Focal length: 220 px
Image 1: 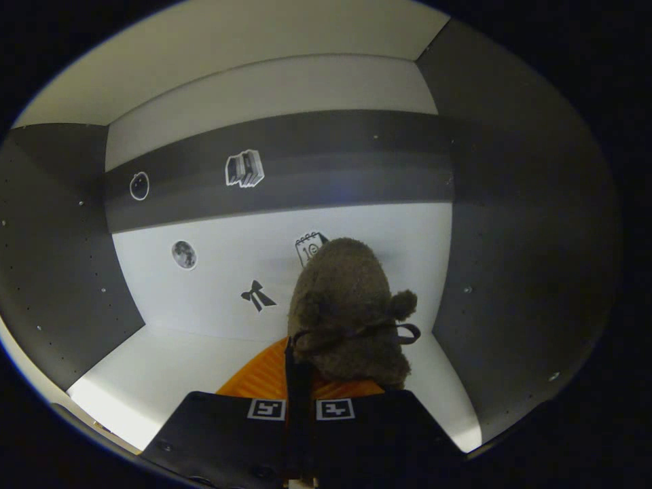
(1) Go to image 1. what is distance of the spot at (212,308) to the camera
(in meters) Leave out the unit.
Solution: 0.249
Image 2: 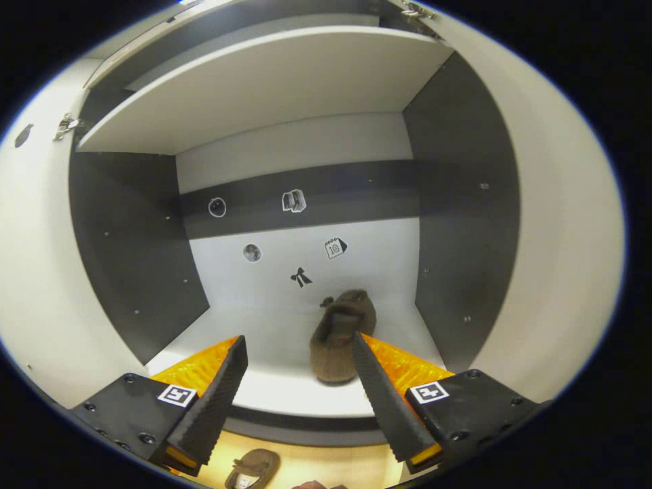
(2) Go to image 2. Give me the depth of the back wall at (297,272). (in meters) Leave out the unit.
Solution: 0.428
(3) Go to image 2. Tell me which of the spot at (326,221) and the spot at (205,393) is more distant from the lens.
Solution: spot at (326,221)
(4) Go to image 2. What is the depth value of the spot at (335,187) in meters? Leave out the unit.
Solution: 0.381
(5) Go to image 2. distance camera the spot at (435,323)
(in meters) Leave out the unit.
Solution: 0.296
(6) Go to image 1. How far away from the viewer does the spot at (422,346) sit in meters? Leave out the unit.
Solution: 0.239
